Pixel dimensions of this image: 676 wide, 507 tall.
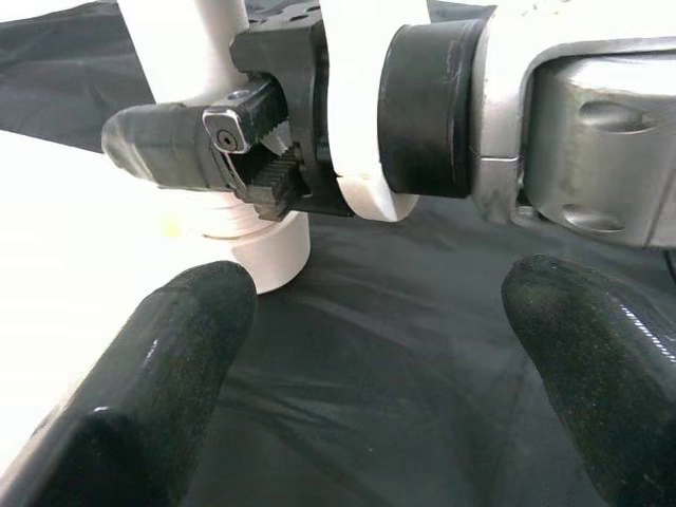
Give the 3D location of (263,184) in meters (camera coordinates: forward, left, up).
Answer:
(0.107, 0.019, 0.017)

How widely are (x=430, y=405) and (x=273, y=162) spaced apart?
0.10 meters

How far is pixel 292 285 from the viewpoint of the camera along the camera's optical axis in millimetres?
190

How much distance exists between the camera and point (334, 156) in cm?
9.7

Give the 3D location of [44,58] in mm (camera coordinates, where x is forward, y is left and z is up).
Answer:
(328, 228, 148)

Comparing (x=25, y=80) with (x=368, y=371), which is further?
(x=25, y=80)

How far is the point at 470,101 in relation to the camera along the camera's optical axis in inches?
3.33

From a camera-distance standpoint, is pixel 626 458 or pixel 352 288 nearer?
pixel 626 458

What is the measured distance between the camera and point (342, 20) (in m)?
0.09

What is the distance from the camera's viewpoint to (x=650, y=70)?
0.07 m

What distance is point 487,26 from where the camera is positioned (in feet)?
0.27

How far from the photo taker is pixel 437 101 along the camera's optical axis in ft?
0.28

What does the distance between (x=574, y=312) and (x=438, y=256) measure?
0.12 meters

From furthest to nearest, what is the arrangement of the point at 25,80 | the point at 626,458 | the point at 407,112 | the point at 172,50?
the point at 25,80, the point at 172,50, the point at 407,112, the point at 626,458

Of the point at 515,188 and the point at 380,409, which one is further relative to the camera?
the point at 380,409

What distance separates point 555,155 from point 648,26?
2.3 centimetres

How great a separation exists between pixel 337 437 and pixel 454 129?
4.16 inches

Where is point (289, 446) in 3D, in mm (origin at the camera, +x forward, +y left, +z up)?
(141, 17, -64)

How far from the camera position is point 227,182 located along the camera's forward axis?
0.11m

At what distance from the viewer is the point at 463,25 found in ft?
0.29

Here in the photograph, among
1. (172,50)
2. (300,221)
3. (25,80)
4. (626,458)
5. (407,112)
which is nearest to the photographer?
(626,458)

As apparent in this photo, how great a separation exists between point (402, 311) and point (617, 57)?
12.2 centimetres
